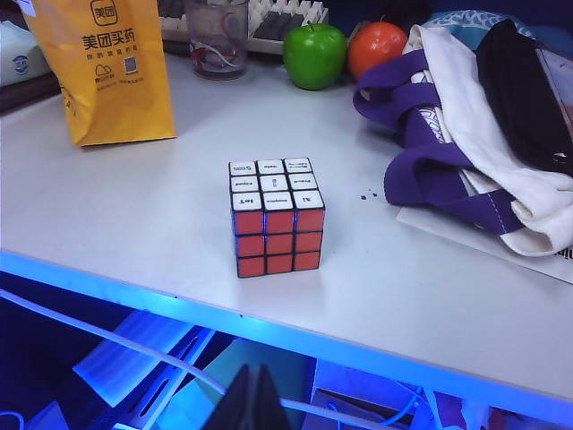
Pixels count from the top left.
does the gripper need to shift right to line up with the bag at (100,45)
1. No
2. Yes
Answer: 1
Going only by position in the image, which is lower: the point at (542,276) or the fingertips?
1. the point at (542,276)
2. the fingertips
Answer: 2
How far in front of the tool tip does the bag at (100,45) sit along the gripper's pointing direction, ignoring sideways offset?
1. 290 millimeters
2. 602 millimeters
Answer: 1
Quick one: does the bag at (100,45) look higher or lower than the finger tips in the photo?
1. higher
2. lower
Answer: 1
